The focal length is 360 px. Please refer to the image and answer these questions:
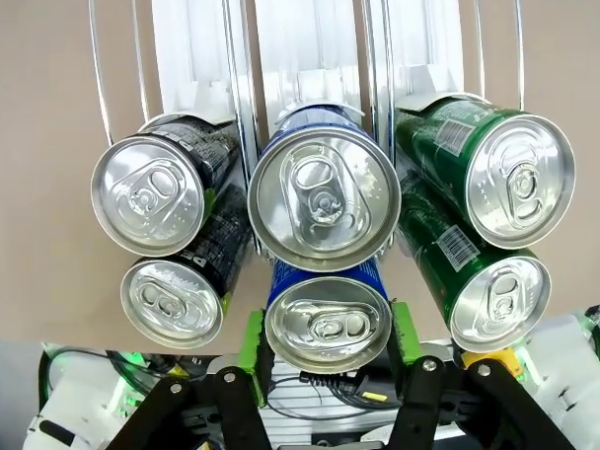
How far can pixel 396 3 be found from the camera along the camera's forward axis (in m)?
0.206

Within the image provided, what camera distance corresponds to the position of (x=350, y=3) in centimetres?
20.8

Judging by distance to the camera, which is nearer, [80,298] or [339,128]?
[339,128]

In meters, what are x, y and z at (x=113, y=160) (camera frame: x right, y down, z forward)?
(-0.077, -0.027, 0.133)

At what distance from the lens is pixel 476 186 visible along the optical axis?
11.7 cm

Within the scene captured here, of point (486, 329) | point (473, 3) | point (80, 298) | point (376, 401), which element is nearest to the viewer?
point (486, 329)

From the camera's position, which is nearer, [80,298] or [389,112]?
[389,112]

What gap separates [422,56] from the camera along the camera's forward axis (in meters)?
0.220

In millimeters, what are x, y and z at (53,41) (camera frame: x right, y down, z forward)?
(-204, -154, 218)

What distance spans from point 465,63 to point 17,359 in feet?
7.227

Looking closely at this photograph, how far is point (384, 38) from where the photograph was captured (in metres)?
0.217

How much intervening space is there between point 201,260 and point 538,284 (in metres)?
0.155

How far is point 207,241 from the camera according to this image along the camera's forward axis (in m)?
0.176

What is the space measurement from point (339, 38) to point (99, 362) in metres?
0.604

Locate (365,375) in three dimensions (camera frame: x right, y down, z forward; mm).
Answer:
(98, 226, 496)

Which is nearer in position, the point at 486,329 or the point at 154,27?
the point at 486,329

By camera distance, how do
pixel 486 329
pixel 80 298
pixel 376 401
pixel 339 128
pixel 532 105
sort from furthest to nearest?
pixel 376 401
pixel 80 298
pixel 532 105
pixel 486 329
pixel 339 128

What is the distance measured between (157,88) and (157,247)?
151mm

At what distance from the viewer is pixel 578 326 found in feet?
1.531

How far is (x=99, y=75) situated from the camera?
23.2cm

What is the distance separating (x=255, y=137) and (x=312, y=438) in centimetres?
61.2

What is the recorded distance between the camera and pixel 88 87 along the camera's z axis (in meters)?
0.235

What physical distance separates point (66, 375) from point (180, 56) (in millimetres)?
570
